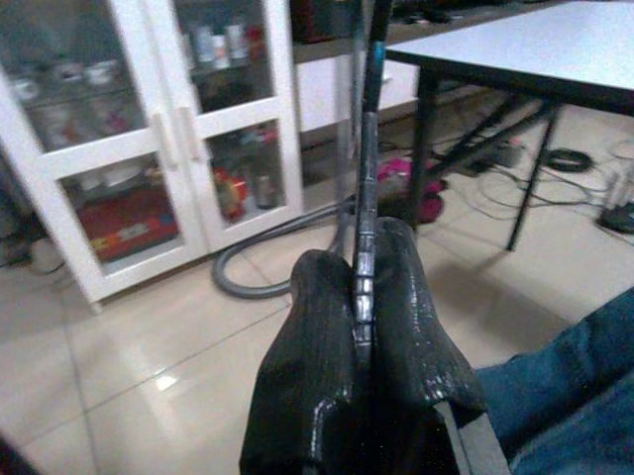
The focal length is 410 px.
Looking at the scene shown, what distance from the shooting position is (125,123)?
899mm

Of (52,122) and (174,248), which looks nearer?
(52,122)

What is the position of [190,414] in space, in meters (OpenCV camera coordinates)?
(-0.270, 0.369, 0.840)

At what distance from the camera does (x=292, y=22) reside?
3.537 feet

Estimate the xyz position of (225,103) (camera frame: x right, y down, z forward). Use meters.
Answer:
(-0.236, -0.333, 1.002)

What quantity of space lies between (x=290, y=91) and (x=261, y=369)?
107.9 cm

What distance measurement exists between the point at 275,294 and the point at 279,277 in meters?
0.073

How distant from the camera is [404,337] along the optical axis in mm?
63

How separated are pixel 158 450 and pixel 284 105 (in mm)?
855

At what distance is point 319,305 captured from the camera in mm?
72

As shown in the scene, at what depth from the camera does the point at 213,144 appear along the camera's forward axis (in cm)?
103.3

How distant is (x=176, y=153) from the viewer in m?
0.978

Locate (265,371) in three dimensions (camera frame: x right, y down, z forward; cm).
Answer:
(-0.9, 2.3, 6.9)

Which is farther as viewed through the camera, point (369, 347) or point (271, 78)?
point (271, 78)

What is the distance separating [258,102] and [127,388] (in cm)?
74.4

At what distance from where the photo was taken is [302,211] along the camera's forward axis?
1284 millimetres

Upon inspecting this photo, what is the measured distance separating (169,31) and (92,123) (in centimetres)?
25.8

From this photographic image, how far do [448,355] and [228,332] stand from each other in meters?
0.990

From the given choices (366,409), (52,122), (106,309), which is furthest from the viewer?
(106,309)

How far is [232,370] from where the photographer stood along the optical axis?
3.005 feet

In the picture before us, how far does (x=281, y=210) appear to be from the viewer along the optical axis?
1237mm

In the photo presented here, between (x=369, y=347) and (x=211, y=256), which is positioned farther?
(x=211, y=256)

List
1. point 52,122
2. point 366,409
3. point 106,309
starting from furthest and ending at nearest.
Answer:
point 106,309 > point 52,122 > point 366,409
